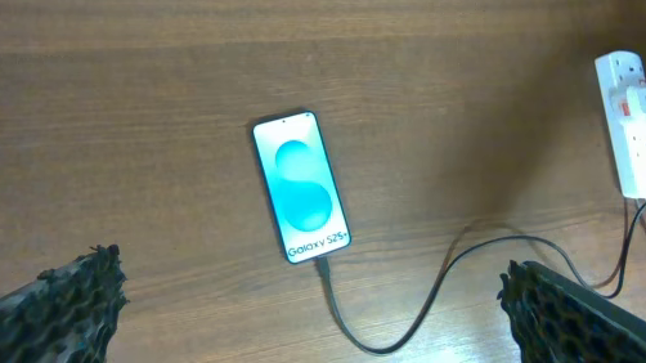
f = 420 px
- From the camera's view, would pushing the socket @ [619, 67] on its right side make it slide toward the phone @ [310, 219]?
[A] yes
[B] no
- [A] yes
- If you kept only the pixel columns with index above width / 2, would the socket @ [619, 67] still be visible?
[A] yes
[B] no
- [A] yes
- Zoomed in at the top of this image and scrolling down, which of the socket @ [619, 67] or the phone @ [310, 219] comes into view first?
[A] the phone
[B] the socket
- [B] the socket
